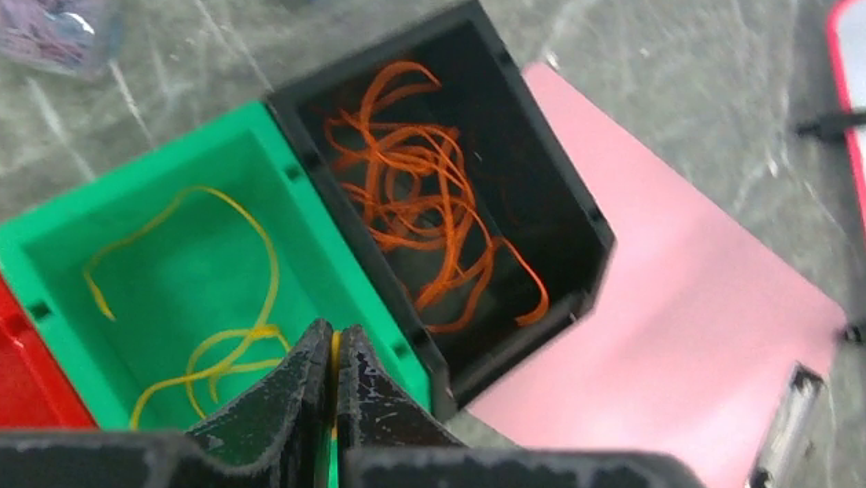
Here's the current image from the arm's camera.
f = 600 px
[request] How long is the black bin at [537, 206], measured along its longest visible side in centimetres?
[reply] ~17.7 cm
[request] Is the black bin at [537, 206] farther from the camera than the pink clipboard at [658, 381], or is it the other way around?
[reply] the pink clipboard
